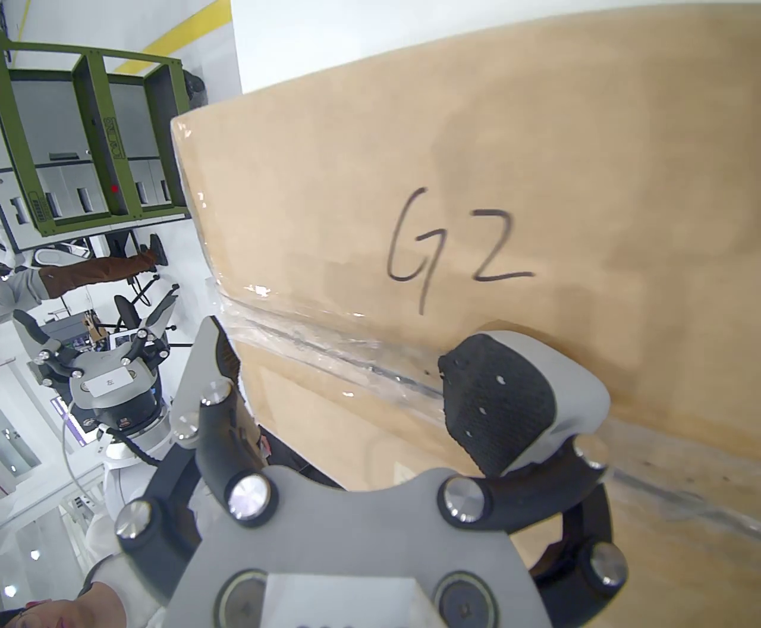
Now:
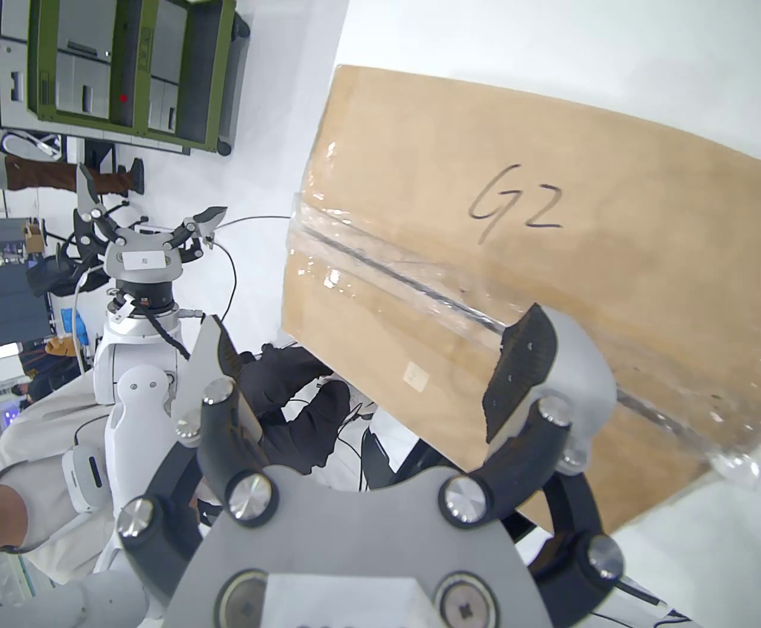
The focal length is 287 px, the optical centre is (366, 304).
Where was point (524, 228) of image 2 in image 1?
[475, 284]
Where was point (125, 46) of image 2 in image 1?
[98, 140]
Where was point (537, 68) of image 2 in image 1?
[463, 6]
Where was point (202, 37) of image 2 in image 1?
[163, 105]
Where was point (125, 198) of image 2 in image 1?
[155, 273]
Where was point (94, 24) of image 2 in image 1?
[64, 130]
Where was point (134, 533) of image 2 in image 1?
on the gripper
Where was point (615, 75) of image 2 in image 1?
out of view
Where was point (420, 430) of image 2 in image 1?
hidden
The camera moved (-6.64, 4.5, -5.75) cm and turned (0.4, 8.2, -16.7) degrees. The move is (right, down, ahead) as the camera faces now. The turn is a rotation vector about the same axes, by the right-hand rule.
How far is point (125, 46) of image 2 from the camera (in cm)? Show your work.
Same point in image 1: (98, 140)
Lens distortion: too large to triangulate
Depth: about 105.6 cm
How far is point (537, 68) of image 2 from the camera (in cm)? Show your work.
Same point in image 1: (463, 6)
Lens distortion: too large to triangulate
Depth: about 24.9 cm
